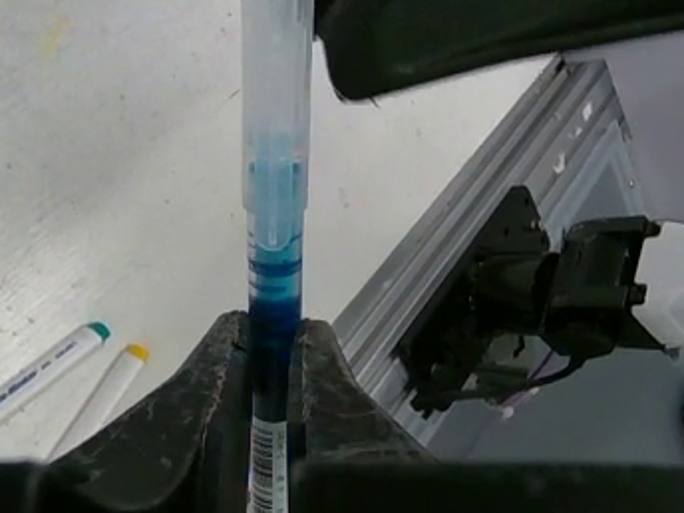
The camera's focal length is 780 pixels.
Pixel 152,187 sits 405 millimeters from the camera.
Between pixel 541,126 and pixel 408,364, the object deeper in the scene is pixel 541,126.
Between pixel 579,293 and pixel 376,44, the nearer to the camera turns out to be pixel 376,44.
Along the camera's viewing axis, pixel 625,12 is 137 millimeters out.
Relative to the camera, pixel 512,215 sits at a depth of 637 millimeters.
